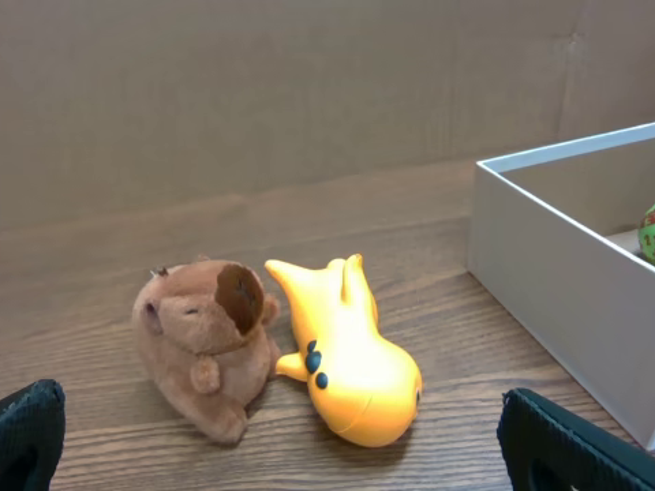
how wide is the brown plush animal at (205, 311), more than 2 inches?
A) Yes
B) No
A
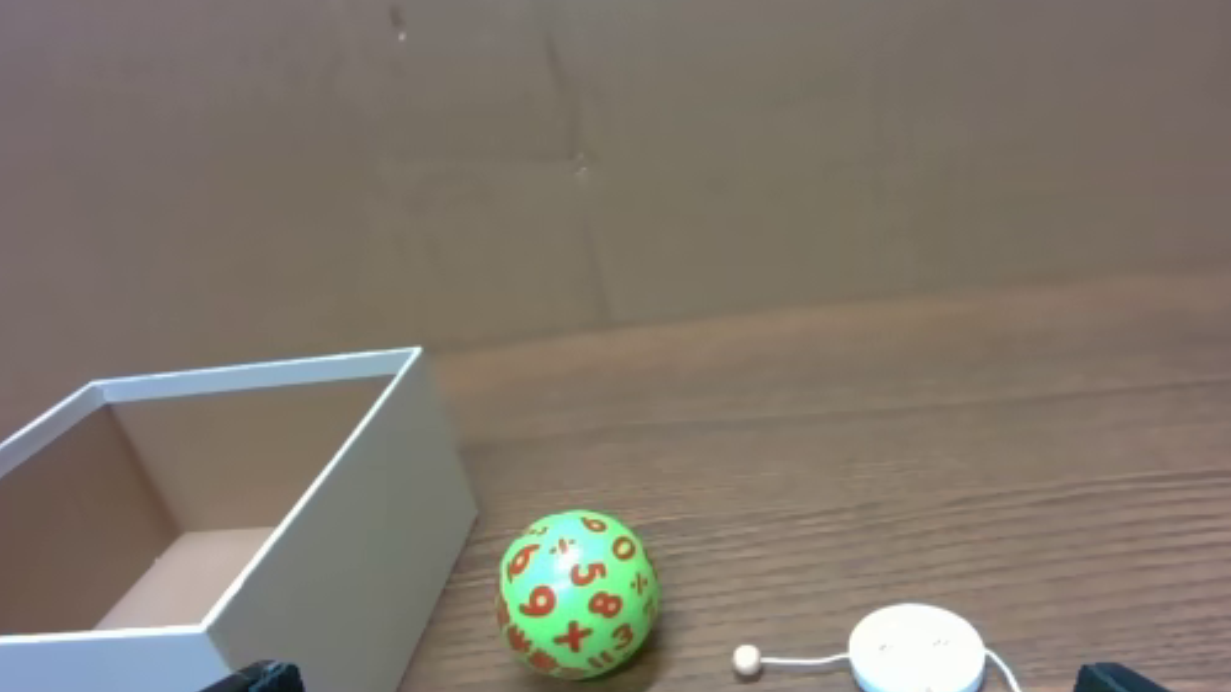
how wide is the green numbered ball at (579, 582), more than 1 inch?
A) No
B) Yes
B
